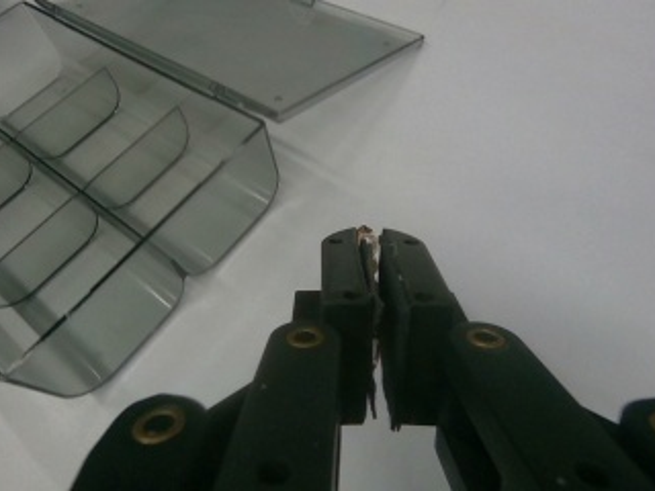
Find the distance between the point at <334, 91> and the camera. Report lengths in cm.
The point at <334, 91> sits about 23.9cm away.

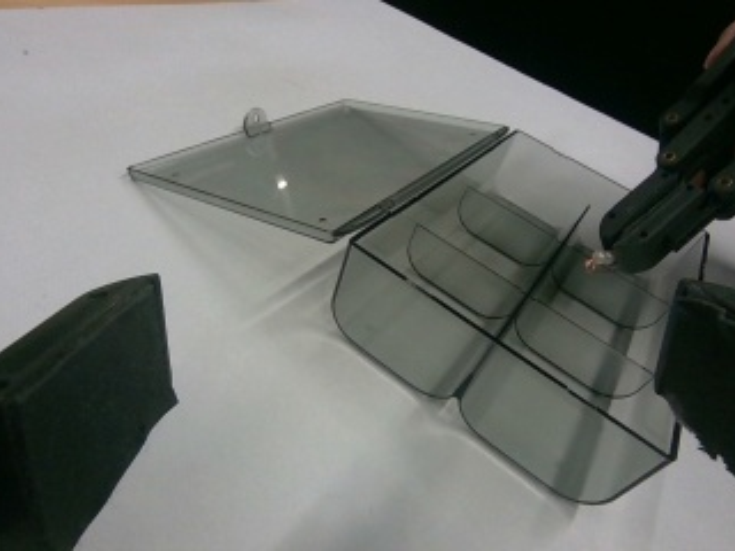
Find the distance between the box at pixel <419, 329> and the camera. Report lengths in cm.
The box at pixel <419, 329> sits about 17.8cm away.

